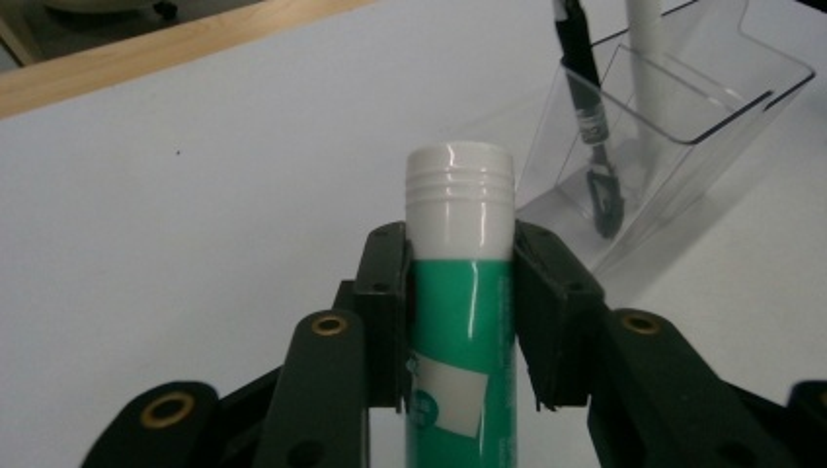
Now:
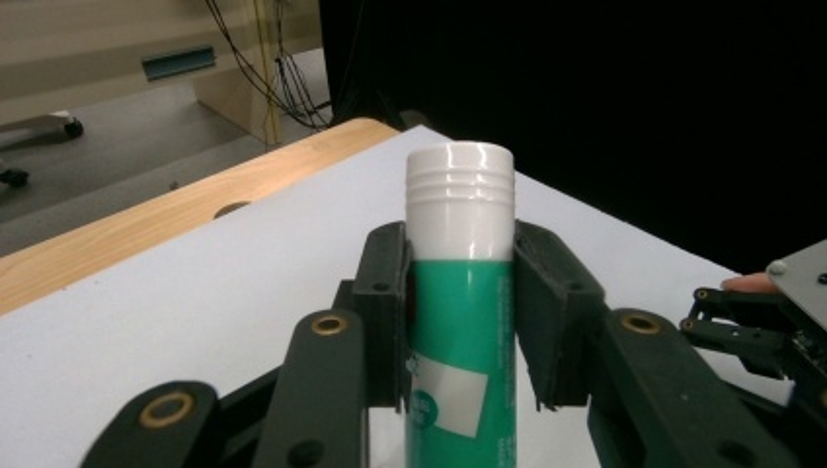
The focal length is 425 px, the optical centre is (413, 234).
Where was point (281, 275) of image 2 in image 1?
[519, 23]
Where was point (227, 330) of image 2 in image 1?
[486, 51]
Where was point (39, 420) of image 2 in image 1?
[370, 81]
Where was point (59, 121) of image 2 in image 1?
out of view
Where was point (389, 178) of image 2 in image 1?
out of view
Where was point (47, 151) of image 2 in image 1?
out of view
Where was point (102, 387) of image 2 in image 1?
[404, 70]
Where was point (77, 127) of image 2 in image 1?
out of view
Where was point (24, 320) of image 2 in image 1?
[329, 26]
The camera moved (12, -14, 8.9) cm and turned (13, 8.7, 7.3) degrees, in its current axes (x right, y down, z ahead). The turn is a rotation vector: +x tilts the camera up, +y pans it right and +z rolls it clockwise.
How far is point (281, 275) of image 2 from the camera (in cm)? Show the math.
In image 1: (519, 23)
Lens distortion: small
With the camera's turn undone = (519, 23) rotated by (-13, -8.7, -7.3) degrees = (428, 129)
Shift in x = 428 − 281 = 147 px
Pixels from centre = 428 − 413 = 15 px
Depth = (focal length × move right − pixels from centre × move ahead) ÷ shift = (425 × 12 − 15 × 8.9) ÷ 147 = (5100 − 133.5) ÷ 147 = 4966.5 ÷ 147 = 33.8 cm
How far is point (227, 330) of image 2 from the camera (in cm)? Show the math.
In image 1: (486, 51)
Lens distortion: small
With the camera's turn undone = (486, 51) rotated by (-13, -8.7, -7.3) degrees = (402, 155)
Shift in x = 402 − 227 = 175 px
Pixels from centre = 402 − 413 = -11 px
Depth = (focal length × move right − pixels from centre × move ahead) ÷ shift = (425 × 12 − (-11) × 8.9) ÷ 175 = (5100 − (-97.9)) ÷ 175 = 5197.9 ÷ 175 = 29.7 cm
